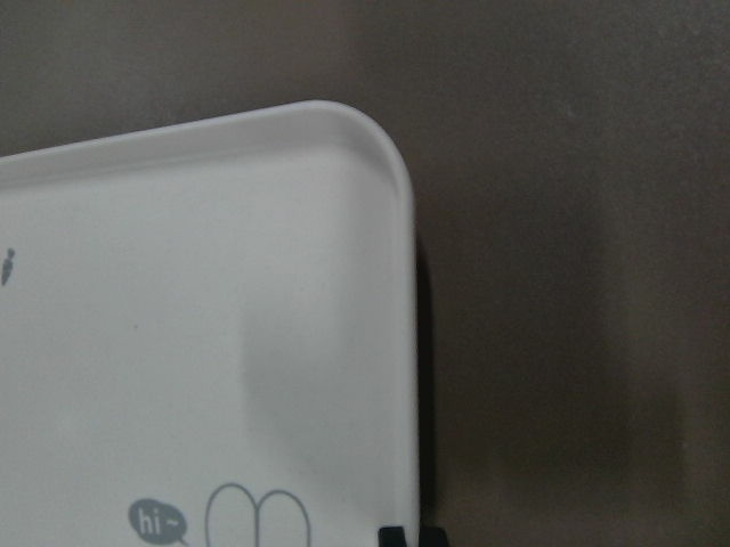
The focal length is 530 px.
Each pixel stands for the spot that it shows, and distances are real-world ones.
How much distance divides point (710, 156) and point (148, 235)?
0.695ft

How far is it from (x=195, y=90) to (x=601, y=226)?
0.194m

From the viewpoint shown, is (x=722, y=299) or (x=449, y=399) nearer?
(x=722, y=299)

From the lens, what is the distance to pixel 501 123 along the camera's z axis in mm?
184

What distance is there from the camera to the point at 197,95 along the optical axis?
0.254 metres

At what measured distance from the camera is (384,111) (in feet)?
0.675

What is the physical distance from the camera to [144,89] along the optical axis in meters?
0.272

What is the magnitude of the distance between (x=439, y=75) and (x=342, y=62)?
44 mm

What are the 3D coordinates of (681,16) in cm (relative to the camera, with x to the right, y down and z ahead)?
(9.6, -7.8, 15.9)

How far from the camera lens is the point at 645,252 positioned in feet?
0.528

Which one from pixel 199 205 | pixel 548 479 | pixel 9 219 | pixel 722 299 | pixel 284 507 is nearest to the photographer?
pixel 722 299

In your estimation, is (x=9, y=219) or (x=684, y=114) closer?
(x=684, y=114)

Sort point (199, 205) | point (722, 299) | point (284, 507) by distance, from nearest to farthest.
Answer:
point (722, 299)
point (284, 507)
point (199, 205)

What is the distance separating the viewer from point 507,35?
185 millimetres

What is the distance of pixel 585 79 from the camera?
0.563 feet

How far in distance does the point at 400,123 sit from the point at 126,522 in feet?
0.660

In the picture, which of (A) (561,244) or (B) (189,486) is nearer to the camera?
(A) (561,244)

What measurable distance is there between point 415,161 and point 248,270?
7.8 cm

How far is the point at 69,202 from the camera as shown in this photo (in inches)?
10.01

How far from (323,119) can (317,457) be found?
12.3 centimetres

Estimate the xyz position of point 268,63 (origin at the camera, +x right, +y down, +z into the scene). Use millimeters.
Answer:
(-43, -93, 234)

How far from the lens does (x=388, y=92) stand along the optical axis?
20.6cm

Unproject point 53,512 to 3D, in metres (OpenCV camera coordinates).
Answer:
(-0.144, 0.111, 0.241)
